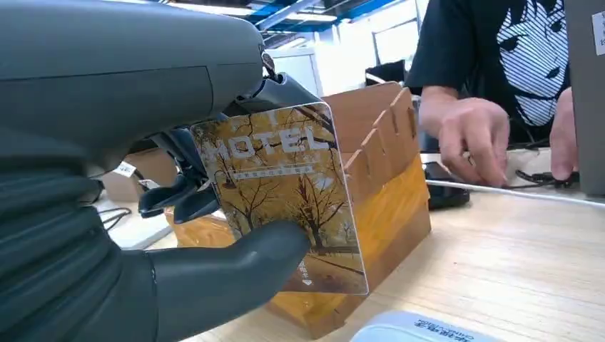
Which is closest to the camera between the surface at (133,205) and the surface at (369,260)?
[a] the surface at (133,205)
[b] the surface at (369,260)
b

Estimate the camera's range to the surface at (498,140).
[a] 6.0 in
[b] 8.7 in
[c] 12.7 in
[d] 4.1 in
c

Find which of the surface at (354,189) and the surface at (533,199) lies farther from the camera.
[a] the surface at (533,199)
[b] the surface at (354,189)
a

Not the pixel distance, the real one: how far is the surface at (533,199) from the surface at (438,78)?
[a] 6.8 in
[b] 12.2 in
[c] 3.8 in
b

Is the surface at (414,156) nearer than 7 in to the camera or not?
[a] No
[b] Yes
a

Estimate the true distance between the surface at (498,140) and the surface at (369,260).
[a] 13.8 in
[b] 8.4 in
b

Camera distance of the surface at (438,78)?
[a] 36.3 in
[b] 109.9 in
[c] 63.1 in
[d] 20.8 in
d

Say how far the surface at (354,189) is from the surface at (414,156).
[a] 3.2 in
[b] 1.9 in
a

